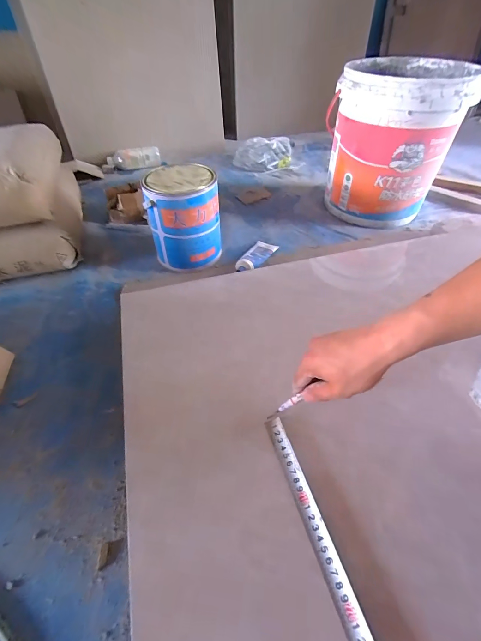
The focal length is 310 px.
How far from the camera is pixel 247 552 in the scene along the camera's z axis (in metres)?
0.333

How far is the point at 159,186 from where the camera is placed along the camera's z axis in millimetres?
646

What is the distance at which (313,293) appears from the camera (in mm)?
619

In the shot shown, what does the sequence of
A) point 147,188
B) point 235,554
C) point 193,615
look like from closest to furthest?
1. point 193,615
2. point 235,554
3. point 147,188

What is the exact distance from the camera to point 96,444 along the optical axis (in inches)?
18.58

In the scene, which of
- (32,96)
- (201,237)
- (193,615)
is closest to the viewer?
(193,615)

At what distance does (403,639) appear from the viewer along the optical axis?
28.6 centimetres

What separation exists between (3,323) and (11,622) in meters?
0.511

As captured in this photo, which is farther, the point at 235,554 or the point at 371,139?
the point at 371,139

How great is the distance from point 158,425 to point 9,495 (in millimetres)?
226

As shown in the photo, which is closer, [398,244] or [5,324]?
[5,324]

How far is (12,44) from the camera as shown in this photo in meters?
1.027

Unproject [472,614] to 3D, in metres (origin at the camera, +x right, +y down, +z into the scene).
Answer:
(0.221, 0.279, 0.303)

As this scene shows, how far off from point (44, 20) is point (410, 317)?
1306 millimetres

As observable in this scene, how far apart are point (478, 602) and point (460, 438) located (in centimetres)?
17.4

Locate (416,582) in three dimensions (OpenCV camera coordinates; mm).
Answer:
(174, 259, 313)

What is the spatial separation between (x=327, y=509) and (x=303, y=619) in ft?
0.318

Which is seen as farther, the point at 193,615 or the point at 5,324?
the point at 5,324

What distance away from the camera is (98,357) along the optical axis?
1.884 ft

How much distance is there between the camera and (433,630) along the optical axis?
0.949ft

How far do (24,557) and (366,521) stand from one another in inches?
16.16

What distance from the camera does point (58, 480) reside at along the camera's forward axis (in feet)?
1.444

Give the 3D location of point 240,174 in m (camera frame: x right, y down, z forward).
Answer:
(-0.001, -0.536, 1.130)
